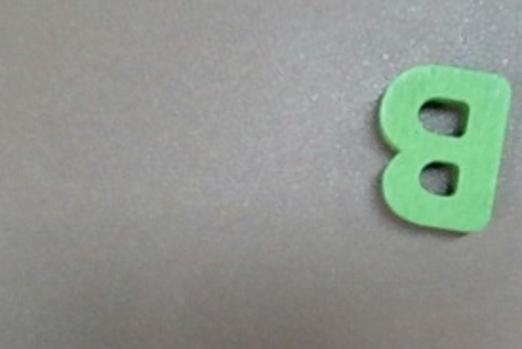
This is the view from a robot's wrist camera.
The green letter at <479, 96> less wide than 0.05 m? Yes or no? yes
